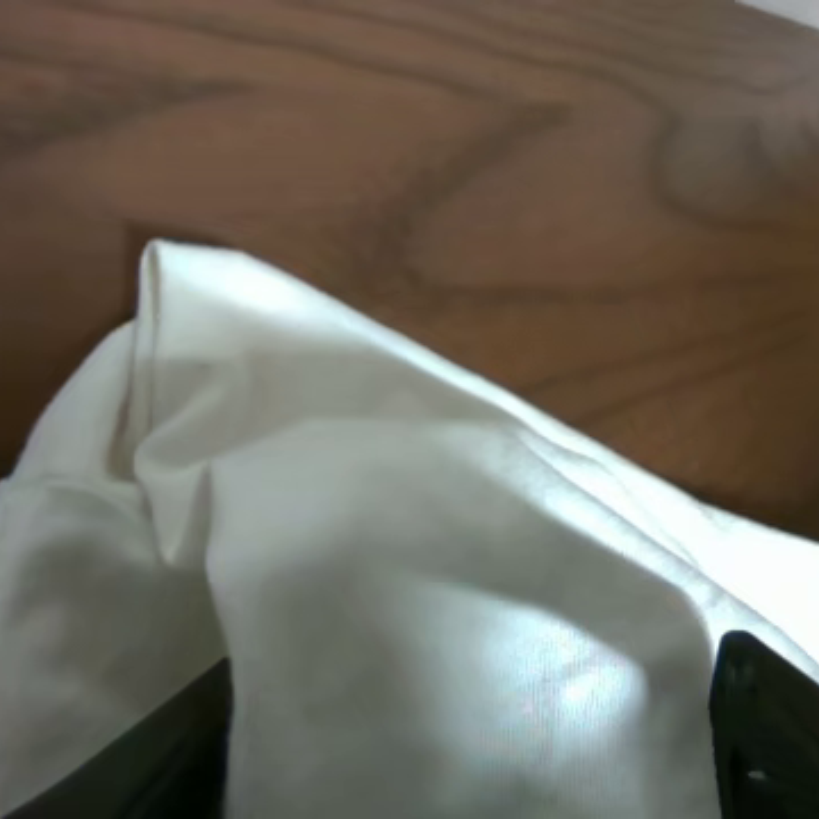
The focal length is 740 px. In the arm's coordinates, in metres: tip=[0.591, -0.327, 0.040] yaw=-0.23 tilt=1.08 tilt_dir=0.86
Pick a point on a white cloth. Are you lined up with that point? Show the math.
White cloth: pixel (290, 501)
Spot straight below the gripper: (478, 672)
Error right in the picture ≈ -0.025 m
Error up in the picture ≈ 0.019 m
Picture right, in the arm's axes = (cos(yaw), sin(yaw)) = (cos(-0.23), sin(-0.23)) = (0.974, -0.228)
Picture up, in the arm's axes = (-sin(yaw), cos(yaw)) = (0.228, 0.974)
Move = error right × picture right + error up × picture up = -0.025 × (0.974, -0.228) + 0.019 × (0.228, 0.974) = (-0.020, 0.024) m
New position = tip + move = (0.591, -0.327) + (-0.020, 0.024) = (0.571, -0.303) m
Distance to move = √((-0.020)² + 0.024²) = 0.031 m
Lined up (within 0.02 m)? 0.031 ≥ 0.02, so no
